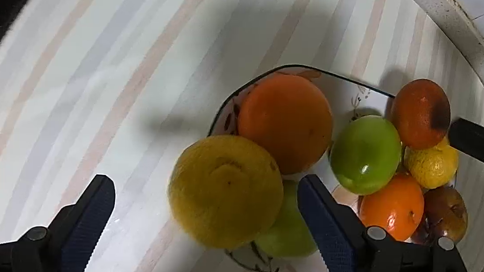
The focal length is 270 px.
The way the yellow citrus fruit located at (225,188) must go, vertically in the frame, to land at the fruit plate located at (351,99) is up.
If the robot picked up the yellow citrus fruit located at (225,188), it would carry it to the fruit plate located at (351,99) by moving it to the right in the frame.
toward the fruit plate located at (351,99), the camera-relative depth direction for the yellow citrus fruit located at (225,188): farther
